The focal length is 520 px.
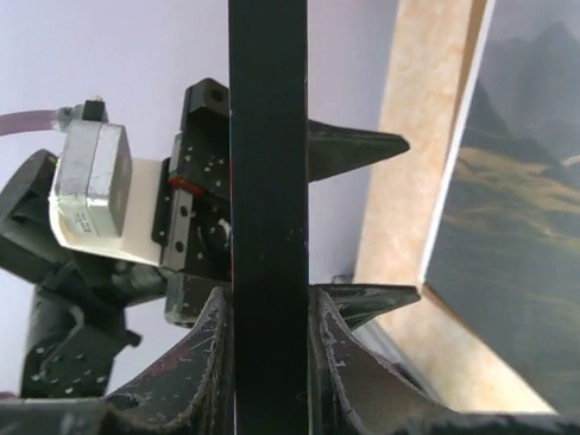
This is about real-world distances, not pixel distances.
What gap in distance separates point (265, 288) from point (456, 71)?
0.496 meters

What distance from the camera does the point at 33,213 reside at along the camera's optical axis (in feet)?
0.933

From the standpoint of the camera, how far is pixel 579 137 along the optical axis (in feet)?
1.318

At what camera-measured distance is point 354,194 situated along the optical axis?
0.793m

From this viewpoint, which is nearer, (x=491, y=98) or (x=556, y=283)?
(x=556, y=283)

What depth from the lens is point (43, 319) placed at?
1.090ft

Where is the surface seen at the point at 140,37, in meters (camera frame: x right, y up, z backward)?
(-0.179, 0.216, -0.621)

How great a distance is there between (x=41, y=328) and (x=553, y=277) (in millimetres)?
395

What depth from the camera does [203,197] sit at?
0.932 ft

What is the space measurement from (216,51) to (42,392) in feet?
1.518

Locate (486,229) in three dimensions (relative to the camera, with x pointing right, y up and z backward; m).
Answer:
(0.195, -0.012, -0.505)

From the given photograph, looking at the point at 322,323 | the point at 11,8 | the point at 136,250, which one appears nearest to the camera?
the point at 322,323

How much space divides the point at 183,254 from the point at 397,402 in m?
0.203

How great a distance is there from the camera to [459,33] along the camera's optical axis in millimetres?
537

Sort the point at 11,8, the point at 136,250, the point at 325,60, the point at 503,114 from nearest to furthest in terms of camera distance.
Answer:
the point at 136,250, the point at 503,114, the point at 11,8, the point at 325,60

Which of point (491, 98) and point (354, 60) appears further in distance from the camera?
point (354, 60)

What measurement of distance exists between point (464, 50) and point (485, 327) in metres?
0.284

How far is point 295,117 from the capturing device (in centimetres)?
11.6

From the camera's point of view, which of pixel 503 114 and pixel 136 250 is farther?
pixel 503 114

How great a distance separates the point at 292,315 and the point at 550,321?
0.393 m

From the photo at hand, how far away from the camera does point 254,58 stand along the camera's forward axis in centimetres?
11.5

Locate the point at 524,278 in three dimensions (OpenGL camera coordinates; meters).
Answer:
(0.211, -0.055, -0.458)

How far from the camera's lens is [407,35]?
2.065 ft
